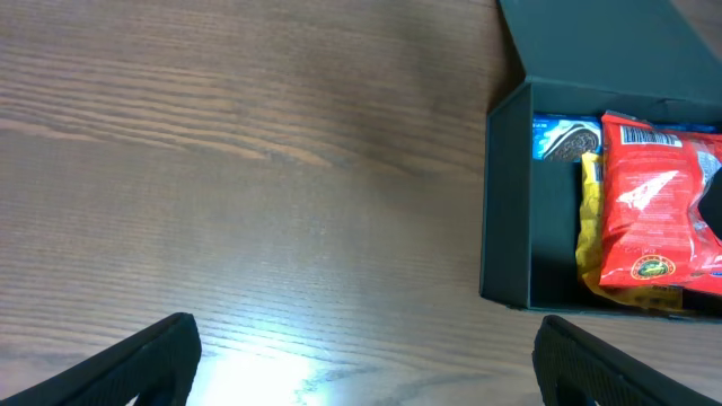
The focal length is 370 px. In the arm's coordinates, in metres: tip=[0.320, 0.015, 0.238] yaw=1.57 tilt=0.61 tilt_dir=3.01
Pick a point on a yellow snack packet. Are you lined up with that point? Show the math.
Yellow snack packet: at (660, 298)
Spot straight below the gripper: (337, 280)
Error right in the picture ~ 0.281 m
Error up in the picture ~ -0.013 m
Picture right, in the arm's axes = (cos(yaw), sin(yaw)) = (cos(1.57), sin(1.57)) = (0.001, 1.000)
Picture up, in the arm's axes = (-sin(yaw), cos(yaw)) = (-1.000, 0.001)
Move = error right * picture right + error up * picture up = 0.281 * (0.001, 1.000) + (-0.013) * (-1.000, 0.001) = (0.013, 0.281) m
Goal = tip + move = (0.320, 0.015) + (0.013, 0.281) = (0.333, 0.296) m
Distance to move = sqrt(0.013**2 + 0.281**2) = 0.281 m
Lined up (within 0.02 m)? 0.281 >= 0.02, so no
